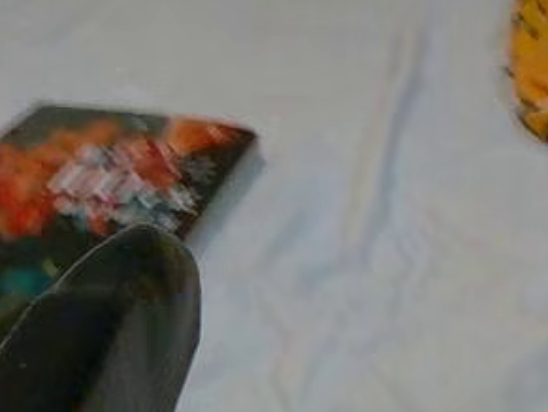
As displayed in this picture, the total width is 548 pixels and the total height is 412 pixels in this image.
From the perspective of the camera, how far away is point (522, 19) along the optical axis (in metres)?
0.59

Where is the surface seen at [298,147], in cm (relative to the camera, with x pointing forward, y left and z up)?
(44.7, -1.4, 3.3)

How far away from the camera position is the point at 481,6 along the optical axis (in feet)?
2.17

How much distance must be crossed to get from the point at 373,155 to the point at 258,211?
8.9 centimetres

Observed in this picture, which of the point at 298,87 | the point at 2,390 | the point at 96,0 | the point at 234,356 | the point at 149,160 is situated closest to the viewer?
the point at 2,390

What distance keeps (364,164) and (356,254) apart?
0.09m

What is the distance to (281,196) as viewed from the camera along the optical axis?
0.40 m

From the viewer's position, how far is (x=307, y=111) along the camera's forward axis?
1.615 feet

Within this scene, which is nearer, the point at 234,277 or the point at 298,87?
the point at 234,277

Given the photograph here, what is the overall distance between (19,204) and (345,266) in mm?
163

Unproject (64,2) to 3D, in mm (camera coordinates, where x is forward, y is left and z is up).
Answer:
(672, 174, 171)

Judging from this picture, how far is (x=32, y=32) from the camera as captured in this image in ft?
2.00

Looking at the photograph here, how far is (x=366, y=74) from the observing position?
544 millimetres

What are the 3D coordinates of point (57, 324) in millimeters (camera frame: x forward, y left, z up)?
(75, 20, -11)

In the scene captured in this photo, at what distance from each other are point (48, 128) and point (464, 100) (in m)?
0.26

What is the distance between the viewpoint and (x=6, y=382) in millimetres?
68

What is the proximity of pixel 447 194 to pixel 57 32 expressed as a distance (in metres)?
0.35

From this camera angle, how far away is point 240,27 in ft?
2.05

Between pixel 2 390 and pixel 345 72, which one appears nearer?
pixel 2 390

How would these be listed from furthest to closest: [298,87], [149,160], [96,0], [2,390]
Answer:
[96,0] > [298,87] > [149,160] > [2,390]

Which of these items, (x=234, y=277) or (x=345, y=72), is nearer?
(x=234, y=277)

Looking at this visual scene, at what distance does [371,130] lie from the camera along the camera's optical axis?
1.535 feet

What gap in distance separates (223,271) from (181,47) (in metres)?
0.28
